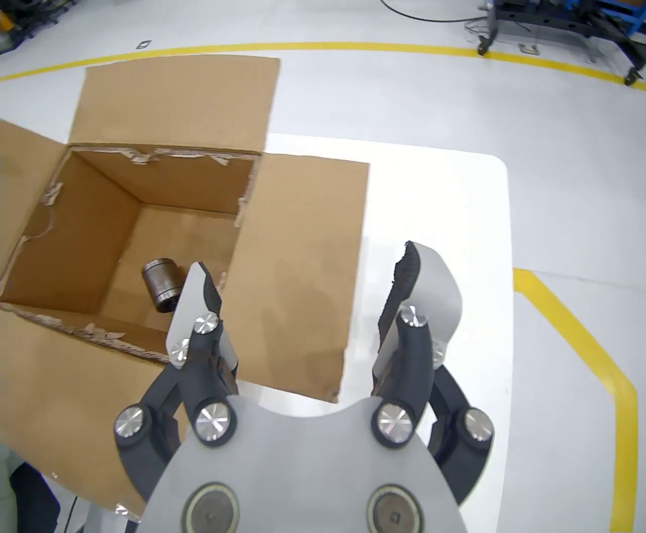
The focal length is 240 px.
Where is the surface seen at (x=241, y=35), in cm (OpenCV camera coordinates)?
(-55.1, -172.4, 177.5)

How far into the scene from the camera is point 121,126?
0.301 m

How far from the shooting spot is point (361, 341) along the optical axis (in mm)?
347

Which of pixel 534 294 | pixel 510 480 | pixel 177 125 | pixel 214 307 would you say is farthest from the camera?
pixel 534 294

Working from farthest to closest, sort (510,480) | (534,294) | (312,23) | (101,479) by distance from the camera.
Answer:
(312,23) > (534,294) > (510,480) > (101,479)

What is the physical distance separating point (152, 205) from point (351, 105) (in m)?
1.299

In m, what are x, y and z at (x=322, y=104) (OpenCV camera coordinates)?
(0.055, -0.891, 1.384)

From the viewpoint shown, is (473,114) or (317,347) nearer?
(317,347)

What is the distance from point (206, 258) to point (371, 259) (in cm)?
27.4

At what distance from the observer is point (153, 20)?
81.51 inches

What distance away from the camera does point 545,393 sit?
754 millimetres

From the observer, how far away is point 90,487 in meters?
0.176

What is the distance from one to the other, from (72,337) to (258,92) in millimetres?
325

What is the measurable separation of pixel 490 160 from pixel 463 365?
0.355 meters

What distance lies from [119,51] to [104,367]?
2961 millimetres

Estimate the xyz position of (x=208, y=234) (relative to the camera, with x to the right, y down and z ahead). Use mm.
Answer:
(-185, -38, 421)

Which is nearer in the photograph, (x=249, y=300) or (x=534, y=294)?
(x=249, y=300)

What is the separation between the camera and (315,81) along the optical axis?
1467mm

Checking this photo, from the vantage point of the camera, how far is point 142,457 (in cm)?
6.1

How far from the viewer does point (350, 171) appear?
9.77 inches

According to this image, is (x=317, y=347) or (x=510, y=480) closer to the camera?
(x=317, y=347)

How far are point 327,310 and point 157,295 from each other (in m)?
0.272

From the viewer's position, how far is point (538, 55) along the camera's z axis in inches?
52.39
